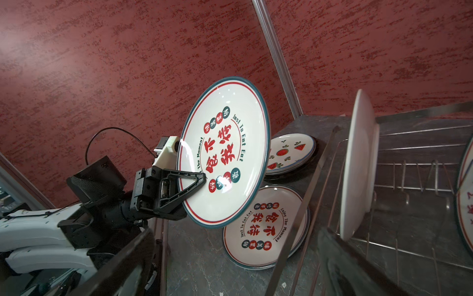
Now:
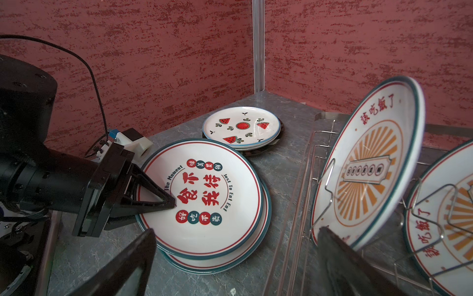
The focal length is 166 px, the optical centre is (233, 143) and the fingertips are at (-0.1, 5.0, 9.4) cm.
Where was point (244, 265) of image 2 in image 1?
[291, 264]
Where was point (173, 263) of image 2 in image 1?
[237, 263]
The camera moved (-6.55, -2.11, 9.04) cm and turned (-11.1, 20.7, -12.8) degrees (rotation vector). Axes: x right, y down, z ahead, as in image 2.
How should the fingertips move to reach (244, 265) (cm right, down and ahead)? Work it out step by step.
Match in image 1: (291, 264)
Lens distortion: small
Without the rotation = (291, 264) rotated by (11.1, -20.7, 12.8) degrees = (206, 220)
Shift in y = 220 - 265 = -45 px
Pixels from centre = 220 - 143 = 77 px
Depth = (focal length * move down - pixels from centre * move ahead) / shift = (166 * (-2.11) - 77 * 9.04) / (-45) = (-350.26 - 696.08) / (-45) = -1046.34 / (-45) = 23.3 cm
Right of the camera ~ 1.5 cm
Down from the camera ~ 16.0 cm
Offset = (right, down, depth) - fingertips = (1.5, 16.0, 23.3) - (-0.1, 5.0, 9.4) = (1.6, 11.0, 13.9) cm
Would the fingertips close on that exact spot? no
